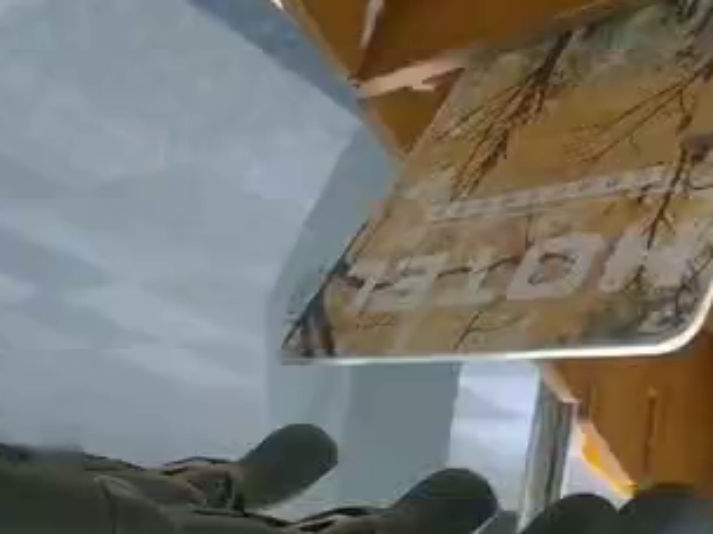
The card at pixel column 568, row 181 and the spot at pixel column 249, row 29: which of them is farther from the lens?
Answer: spot at pixel column 249, row 29
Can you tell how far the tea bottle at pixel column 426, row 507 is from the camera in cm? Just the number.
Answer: can't see any tea bottle
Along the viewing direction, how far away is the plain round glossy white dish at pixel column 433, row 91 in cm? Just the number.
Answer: not visible
